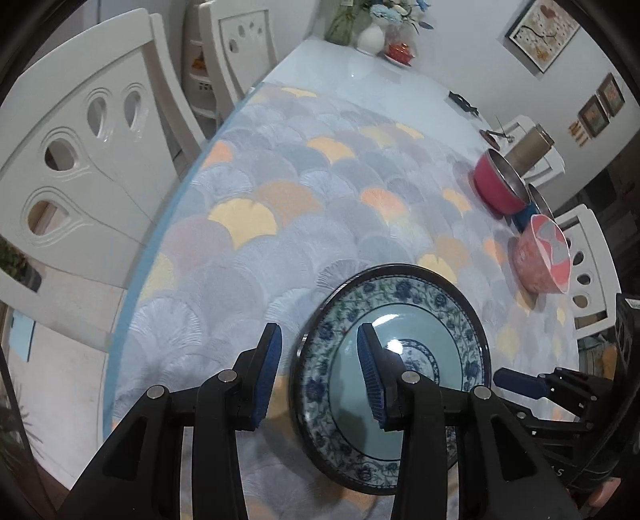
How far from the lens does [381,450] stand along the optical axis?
0.12 metres

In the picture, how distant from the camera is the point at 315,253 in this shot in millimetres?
198

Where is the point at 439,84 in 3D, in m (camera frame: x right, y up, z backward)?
(0.511, 0.767, -0.720)

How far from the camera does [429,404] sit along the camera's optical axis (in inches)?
2.38

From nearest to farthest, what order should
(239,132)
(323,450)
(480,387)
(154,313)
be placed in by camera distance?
(480,387) < (323,450) < (154,313) < (239,132)

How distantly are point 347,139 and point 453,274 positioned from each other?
0.21 meters

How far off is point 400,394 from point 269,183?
20.0 cm

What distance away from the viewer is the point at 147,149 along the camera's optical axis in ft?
0.80

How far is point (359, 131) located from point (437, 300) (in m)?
0.25

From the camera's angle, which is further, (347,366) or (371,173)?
(371,173)

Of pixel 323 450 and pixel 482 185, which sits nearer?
pixel 323 450

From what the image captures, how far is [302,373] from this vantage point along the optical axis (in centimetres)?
12.4

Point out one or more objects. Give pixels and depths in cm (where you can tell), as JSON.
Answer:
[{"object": "gold tumbler", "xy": [532, 147]}, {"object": "blue floral plate", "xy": [452, 332], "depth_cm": 16.8}, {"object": "pink patterned bowl", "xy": [544, 256]}, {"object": "blue pot", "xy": [527, 211]}, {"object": "vase", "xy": [369, 38]}, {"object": "red pan", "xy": [499, 180], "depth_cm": 27.6}]

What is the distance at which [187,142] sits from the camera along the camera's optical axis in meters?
0.33

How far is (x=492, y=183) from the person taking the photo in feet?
0.96

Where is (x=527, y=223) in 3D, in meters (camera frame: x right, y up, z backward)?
(0.385, 0.081, -0.323)

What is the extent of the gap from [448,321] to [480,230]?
0.659ft

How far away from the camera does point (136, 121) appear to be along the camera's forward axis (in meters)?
0.21
